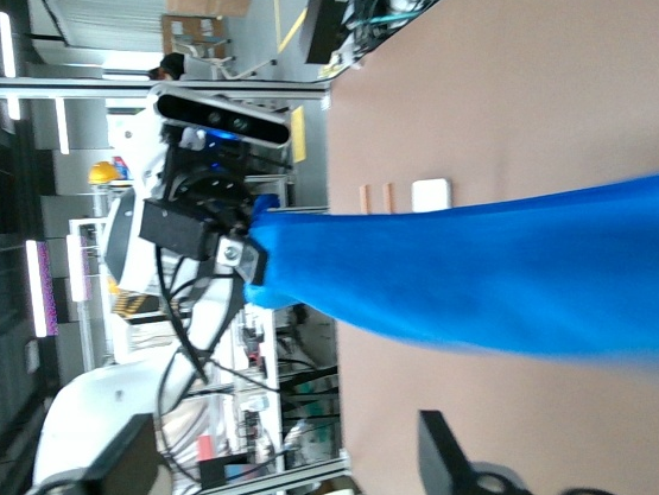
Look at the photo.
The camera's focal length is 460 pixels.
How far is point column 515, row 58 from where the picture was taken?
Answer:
Maybe 66.4 cm.
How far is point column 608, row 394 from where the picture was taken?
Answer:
Maybe 56.5 cm.
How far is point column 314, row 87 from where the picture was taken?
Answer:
Maybe 135.6 cm.
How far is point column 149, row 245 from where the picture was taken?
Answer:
Maybe 35.1 cm.
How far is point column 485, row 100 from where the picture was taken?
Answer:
Maybe 73.0 cm.
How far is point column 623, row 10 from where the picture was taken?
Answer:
Maybe 51.1 cm.
